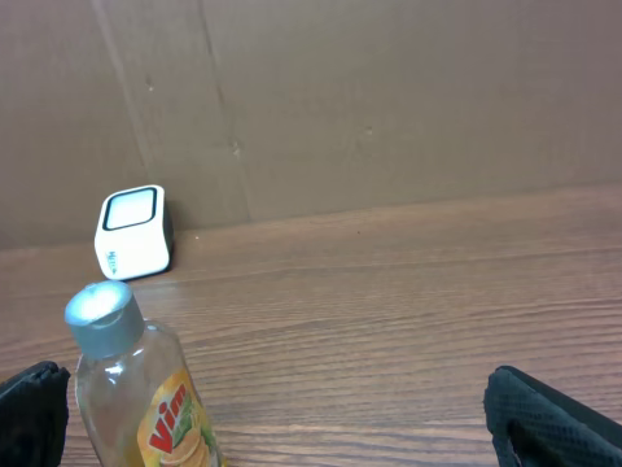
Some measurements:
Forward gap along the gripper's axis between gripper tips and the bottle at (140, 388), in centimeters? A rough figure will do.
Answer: About 8 cm, forward only.
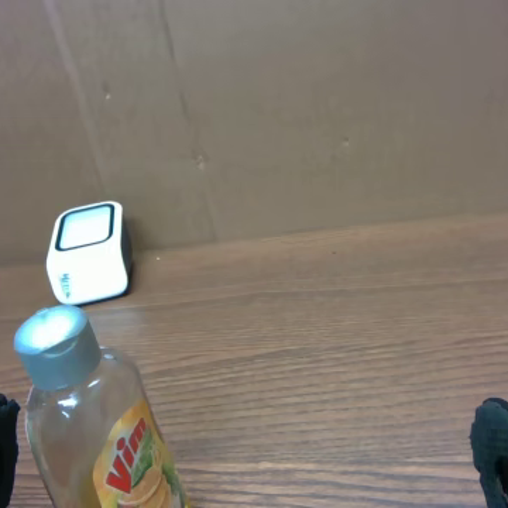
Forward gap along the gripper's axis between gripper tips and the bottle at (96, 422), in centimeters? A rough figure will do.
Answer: About 8 cm, forward only.
